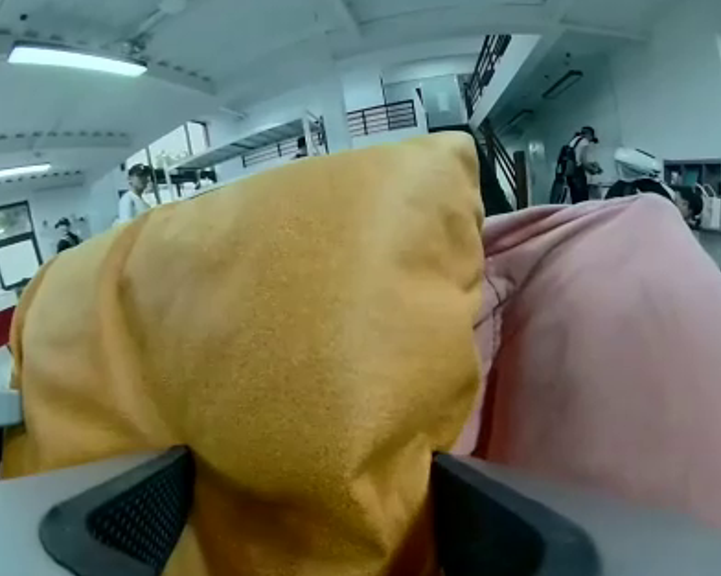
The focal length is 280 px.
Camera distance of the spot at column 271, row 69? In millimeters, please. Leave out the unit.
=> 2785
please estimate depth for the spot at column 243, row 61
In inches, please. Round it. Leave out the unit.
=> 102
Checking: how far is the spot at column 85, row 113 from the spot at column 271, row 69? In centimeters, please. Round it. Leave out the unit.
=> 239
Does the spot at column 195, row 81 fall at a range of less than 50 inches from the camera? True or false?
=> false
